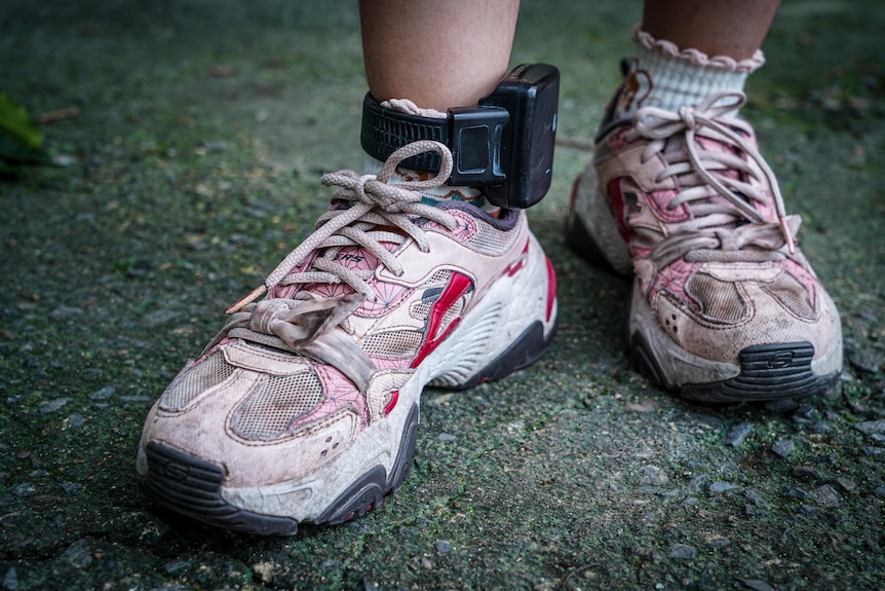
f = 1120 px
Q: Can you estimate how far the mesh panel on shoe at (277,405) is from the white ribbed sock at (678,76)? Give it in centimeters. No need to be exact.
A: Approximately 28 cm.
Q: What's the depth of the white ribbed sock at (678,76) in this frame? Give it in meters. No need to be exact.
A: Around 0.58 m.
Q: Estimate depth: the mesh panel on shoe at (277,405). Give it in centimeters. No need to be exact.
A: The mesh panel on shoe at (277,405) sits about 45 cm away.
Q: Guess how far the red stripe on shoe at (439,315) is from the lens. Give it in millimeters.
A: It's roughly 503 mm from the lens.
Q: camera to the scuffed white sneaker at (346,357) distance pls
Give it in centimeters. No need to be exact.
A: I'd say 47 cm.
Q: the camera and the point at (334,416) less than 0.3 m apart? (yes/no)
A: No
